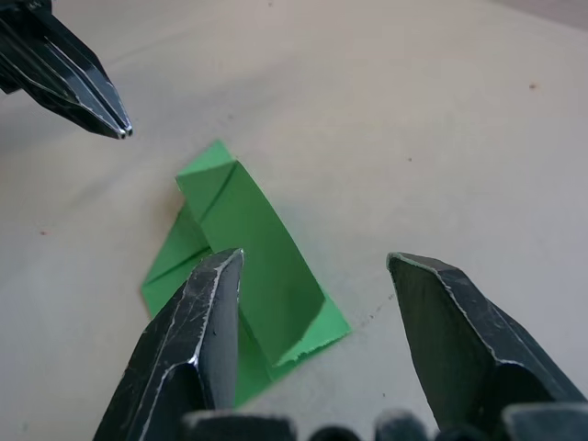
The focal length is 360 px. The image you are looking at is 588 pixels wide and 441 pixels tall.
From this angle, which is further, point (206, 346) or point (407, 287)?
point (407, 287)

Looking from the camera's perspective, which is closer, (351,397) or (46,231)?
(351,397)

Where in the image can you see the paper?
(247, 247)

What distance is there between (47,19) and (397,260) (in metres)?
0.17

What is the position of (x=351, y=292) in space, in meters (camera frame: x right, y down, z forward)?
(0.022, 0.029, 0.139)

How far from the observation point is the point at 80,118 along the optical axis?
15.0 centimetres

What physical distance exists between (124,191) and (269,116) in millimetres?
92

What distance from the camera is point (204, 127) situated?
217 mm

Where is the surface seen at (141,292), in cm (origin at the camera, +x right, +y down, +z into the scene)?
(-7.0, 3.4, 16.4)

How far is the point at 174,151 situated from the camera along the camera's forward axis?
0.697 ft

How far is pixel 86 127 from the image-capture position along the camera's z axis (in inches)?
6.15

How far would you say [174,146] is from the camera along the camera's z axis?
215 millimetres

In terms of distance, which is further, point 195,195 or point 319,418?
point 195,195

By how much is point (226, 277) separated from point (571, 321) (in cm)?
11.4

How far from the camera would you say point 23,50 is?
14.2 centimetres

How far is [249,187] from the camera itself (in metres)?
0.16

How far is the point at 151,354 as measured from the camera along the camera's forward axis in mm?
60
